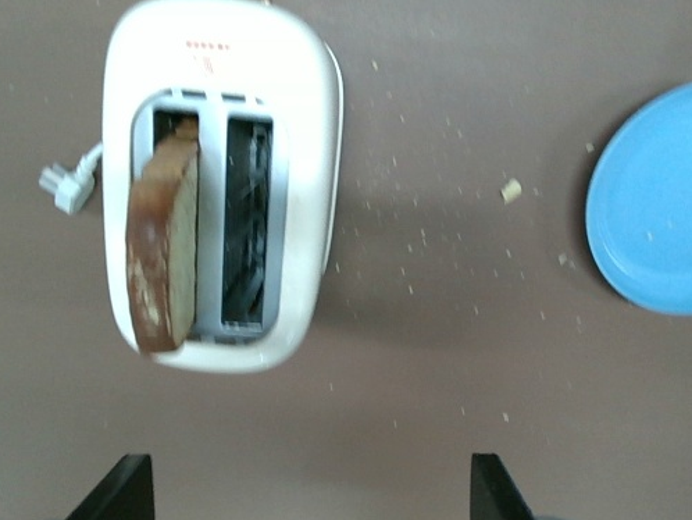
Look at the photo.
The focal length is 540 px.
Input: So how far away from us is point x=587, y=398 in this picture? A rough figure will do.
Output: Approximately 53 centimeters
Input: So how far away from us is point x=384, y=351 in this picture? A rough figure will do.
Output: Approximately 52 centimeters
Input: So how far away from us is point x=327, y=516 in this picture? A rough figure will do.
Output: Approximately 57 centimeters
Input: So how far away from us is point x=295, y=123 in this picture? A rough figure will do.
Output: Approximately 30 centimeters
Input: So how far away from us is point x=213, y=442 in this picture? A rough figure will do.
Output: Approximately 55 centimeters
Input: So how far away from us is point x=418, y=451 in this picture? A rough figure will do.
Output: Approximately 55 centimeters
